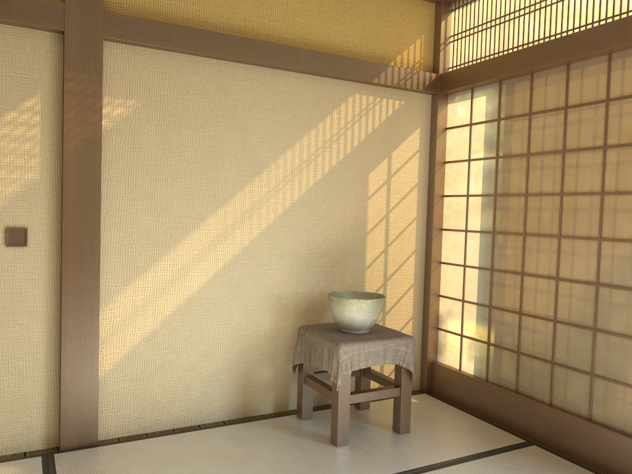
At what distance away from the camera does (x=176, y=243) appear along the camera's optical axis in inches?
128

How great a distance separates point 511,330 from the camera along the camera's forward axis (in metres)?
3.52

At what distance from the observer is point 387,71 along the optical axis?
3.80 metres

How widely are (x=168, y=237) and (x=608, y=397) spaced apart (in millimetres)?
2599

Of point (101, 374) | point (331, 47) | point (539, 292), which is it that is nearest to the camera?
point (101, 374)

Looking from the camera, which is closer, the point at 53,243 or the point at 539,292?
the point at 53,243

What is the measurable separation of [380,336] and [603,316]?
123 centimetres

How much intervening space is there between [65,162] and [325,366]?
1.81 metres

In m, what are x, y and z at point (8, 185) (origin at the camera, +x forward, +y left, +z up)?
(2.82, 1.59, 0.27)

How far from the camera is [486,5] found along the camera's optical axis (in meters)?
3.73

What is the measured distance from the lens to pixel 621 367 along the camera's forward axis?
2879 millimetres

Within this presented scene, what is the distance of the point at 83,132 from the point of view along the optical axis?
2904mm

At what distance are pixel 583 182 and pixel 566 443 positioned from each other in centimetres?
148

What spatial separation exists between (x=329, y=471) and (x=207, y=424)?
37.1 inches

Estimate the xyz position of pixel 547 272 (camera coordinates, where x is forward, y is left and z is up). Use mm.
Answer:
(3283, -1390, -213)

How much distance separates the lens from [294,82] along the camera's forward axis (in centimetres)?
355

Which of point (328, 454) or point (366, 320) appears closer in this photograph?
point (328, 454)

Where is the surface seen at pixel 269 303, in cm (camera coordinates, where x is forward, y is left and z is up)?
(355, 30, -43)

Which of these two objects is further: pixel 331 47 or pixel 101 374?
pixel 331 47

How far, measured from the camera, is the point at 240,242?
3.43 m

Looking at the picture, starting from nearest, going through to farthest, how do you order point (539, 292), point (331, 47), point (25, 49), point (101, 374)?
point (25, 49), point (101, 374), point (539, 292), point (331, 47)

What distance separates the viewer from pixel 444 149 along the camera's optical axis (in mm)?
4074

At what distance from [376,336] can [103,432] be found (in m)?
1.65
